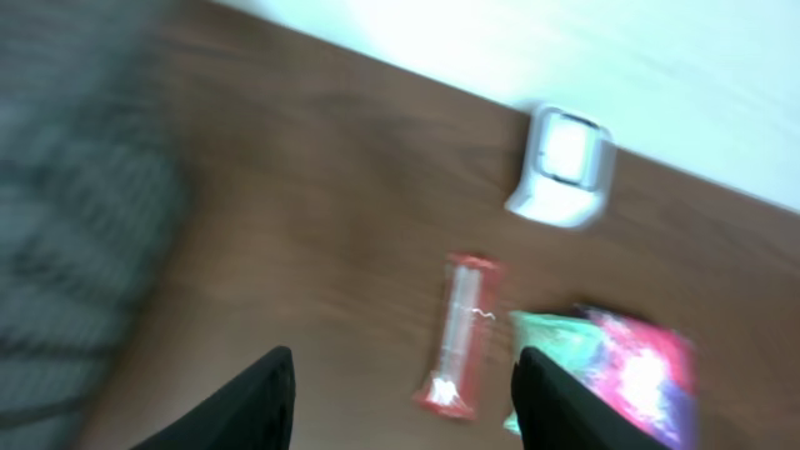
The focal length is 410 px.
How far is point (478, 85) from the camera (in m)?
0.561
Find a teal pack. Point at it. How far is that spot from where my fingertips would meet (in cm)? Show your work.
Where the fingertips would meet: pixel (399, 369), depth ≈ 9.5 cm
Teal pack: pixel (568, 338), depth ≈ 42.6 cm
Forward = object depth − fingertip depth = 42.6 − 9.5 = 33.1 cm
Right of the fingertips ≈ 17.4 cm
Down from the fingertips ≈ 8.4 cm
Total distance = √(forward² + right² + down²) = √(33.1² + 17.4² + 8.4²) = 38.3 cm
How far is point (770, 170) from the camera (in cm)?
60.3
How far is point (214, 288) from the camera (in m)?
0.396
